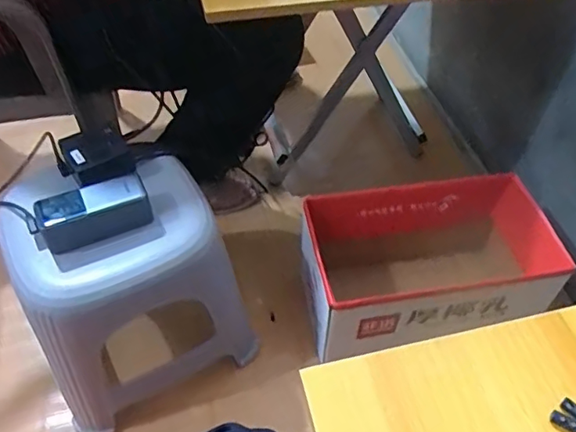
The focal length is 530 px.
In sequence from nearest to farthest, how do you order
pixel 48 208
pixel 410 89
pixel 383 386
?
pixel 383 386 < pixel 48 208 < pixel 410 89

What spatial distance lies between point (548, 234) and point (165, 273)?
57.4 cm

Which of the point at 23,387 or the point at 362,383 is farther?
the point at 23,387

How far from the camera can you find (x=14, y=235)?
26.00 inches

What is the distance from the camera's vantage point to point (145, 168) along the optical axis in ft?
2.42

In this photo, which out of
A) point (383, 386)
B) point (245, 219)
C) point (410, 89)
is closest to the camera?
point (383, 386)

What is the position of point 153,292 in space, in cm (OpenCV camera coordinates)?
(-16.3, 9.2, 65.0)

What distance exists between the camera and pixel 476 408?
1.106 feet

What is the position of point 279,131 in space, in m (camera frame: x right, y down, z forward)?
(-0.020, -0.195, 1.223)

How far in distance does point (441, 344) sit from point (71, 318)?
17.26 inches

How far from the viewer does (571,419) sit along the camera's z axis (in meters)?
0.33

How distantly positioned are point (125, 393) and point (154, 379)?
0.138 feet

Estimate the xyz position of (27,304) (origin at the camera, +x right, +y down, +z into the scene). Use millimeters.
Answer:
(-296, 101, 616)

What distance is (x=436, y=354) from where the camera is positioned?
0.36m

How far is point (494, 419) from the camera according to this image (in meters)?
0.33

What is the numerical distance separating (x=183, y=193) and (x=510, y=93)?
0.74 metres

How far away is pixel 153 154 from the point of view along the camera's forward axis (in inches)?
30.35

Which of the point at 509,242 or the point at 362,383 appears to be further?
the point at 509,242

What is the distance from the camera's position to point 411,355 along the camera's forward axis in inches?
14.06

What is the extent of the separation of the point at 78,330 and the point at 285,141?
28.62 inches

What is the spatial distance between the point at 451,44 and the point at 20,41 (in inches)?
35.99

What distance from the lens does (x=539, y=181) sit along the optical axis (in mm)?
990

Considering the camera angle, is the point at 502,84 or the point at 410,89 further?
the point at 410,89
